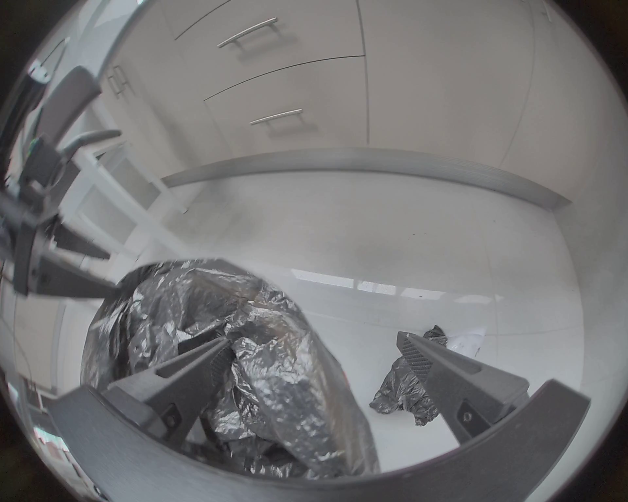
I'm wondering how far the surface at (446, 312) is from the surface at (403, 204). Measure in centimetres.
Approx. 28.7 centimetres.

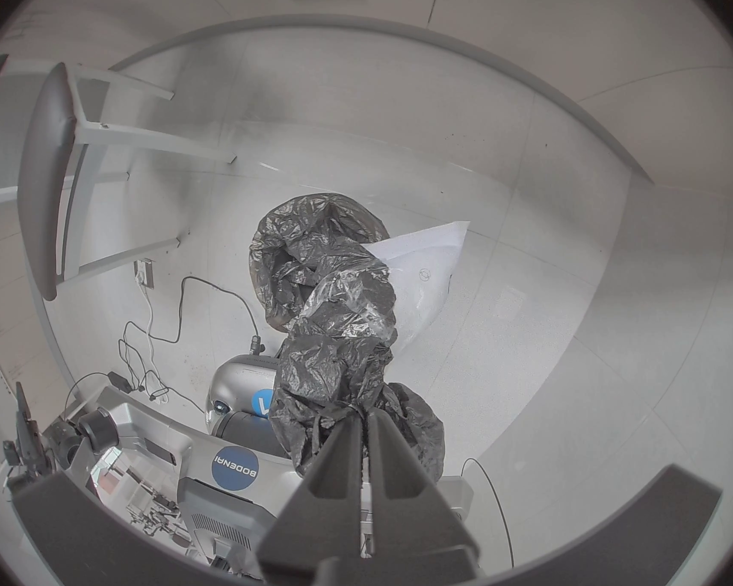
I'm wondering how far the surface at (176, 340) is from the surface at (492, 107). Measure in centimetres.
Approx. 130.6 centimetres.

